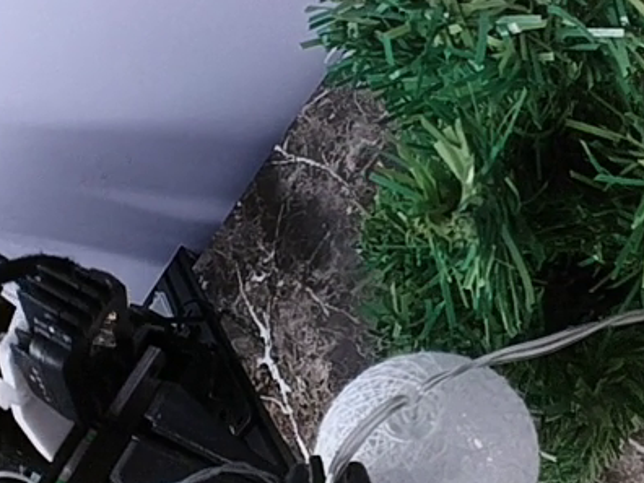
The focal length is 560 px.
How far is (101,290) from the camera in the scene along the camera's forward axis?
0.485ft

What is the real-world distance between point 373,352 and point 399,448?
14.01 inches

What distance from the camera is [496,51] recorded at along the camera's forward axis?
4.19 inches

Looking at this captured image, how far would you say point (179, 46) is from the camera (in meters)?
0.618

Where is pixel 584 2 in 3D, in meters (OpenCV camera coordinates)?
(0.058, -0.052, 0.106)

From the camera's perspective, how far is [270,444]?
492mm

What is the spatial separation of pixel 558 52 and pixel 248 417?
0.474 metres

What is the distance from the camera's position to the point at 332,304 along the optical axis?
1.660 ft

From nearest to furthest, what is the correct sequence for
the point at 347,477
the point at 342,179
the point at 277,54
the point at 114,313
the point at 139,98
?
the point at 347,477
the point at 114,313
the point at 342,179
the point at 139,98
the point at 277,54

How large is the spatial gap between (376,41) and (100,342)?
11.5 centimetres

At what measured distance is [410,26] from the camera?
121 mm

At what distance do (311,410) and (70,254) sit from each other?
40.3cm

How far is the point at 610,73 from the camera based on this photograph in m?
0.109

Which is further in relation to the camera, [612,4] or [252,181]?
[252,181]

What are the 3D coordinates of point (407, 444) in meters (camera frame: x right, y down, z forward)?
(0.016, 0.039, 0.103)

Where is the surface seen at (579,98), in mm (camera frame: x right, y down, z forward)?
(58, -31, 112)

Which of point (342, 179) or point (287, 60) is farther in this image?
point (287, 60)

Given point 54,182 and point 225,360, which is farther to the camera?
point 54,182

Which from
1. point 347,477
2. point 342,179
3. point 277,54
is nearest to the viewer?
point 347,477

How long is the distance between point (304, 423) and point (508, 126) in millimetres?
410

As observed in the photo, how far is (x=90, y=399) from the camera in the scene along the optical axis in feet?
0.529

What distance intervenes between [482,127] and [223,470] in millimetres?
153

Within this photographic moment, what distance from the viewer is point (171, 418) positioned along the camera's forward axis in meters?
0.198
